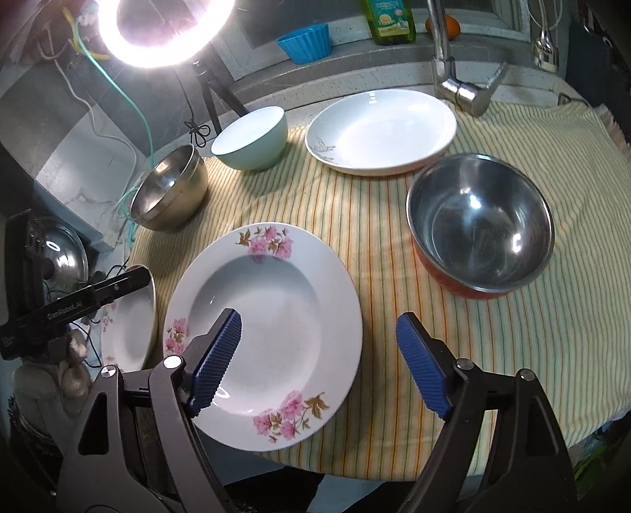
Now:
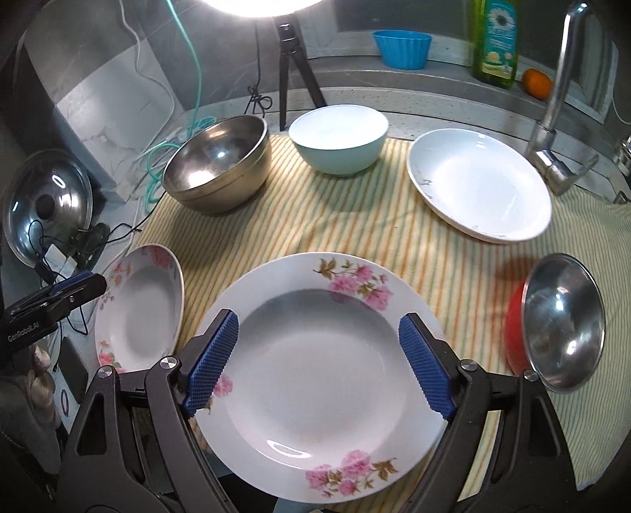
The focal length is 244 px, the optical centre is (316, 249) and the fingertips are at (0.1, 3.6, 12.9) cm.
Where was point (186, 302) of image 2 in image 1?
[159, 302]
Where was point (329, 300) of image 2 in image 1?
[251, 264]
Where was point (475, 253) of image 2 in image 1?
[381, 190]
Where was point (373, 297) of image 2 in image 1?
[280, 249]
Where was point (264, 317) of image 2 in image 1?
[207, 293]
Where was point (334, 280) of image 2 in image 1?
[251, 246]
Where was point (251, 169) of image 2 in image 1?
[187, 184]
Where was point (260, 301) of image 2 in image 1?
[203, 281]
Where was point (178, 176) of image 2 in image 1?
[143, 210]
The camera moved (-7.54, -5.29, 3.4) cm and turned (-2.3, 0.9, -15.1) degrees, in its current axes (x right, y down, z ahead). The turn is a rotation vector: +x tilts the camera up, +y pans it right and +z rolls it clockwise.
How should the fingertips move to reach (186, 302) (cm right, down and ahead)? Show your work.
Same point in image 1: (159, 302)
Lens distortion: too large to triangulate
Depth by eye ≈ 23.4 cm
Right of the camera ≈ -14.3 cm
Down from the camera ≈ 5.8 cm
Offset = (right, down, depth) - fingertips = (-14.3, 5.8, 23.4) - (0.1, 3.6, 12.9) = (-14.4, 2.2, 10.5) cm
If I closed now, would that point be between the fingertips? no
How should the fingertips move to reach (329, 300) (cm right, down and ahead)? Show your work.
Same point in image 1: (251, 264)
Lens distortion: small
With the camera's turn undone = (251, 264) rotated by (2.3, -0.9, 15.1) degrees = (247, 236)
Parallax in x = 247 - 329 = -82 px
Pixels from centre = 247 - 316 = -69 px
Depth = (focal length × move right - pixels from centre × move ahead) / parallax = (244 × (-7.54) - (-69) × 3.4) / (-82) = (-1839.76 - (-234.6)) / (-82) = -1605.16 / (-82) = 19.6 cm
Right of the camera = (x - centre x) × depth / focal length = (329 - 316) × 19.6 / 244 = 1.0 cm
Down from the camera = (y - centre y) × depth / focal length = (300 - 249) × 19.6 / 244 = 4.1 cm
Offset = (right, down, depth) - fingertips = (1.0, 4.1, 19.6) - (0.1, 3.6, 12.9) = (0.9, 0.5, 6.7) cm
If I closed now, would that point be between the fingertips? no
